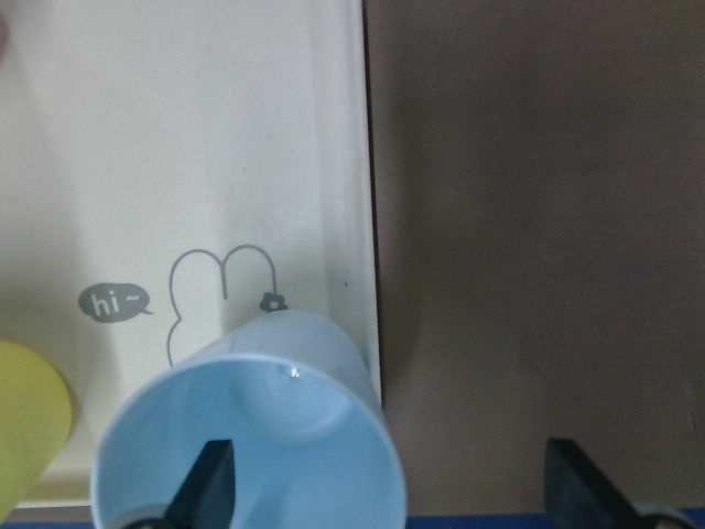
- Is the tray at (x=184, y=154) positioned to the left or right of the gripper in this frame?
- I'd say left.
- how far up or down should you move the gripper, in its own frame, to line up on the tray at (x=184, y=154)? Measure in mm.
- The gripper should go 96 millimetres up.
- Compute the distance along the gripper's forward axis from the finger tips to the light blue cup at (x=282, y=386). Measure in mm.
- About 41 millimetres, forward only.
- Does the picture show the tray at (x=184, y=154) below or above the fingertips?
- In the picture, the tray at (x=184, y=154) is above the fingertips.
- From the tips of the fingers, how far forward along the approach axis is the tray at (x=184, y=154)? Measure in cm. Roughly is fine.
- It's 4 centimetres.
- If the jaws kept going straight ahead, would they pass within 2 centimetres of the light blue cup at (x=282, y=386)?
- no
